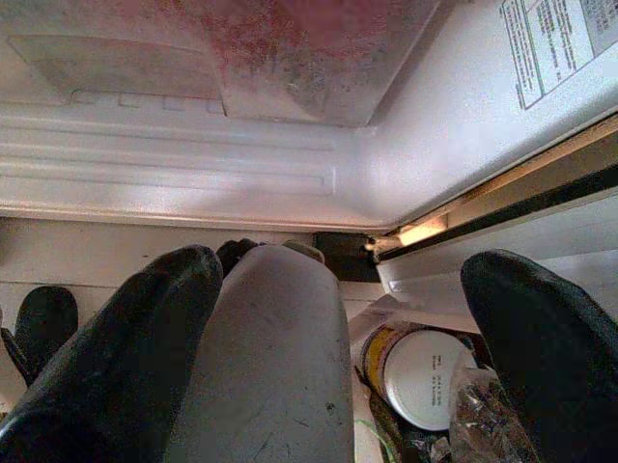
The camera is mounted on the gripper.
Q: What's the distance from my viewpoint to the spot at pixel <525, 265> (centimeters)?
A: 8.5
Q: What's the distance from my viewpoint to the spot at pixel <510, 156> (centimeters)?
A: 20.3
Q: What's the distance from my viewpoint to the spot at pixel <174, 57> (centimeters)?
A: 29.4
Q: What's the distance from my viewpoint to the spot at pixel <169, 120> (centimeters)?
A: 37.6
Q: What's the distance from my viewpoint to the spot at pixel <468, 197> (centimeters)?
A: 26.6
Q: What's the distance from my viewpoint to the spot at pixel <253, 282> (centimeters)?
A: 13.6
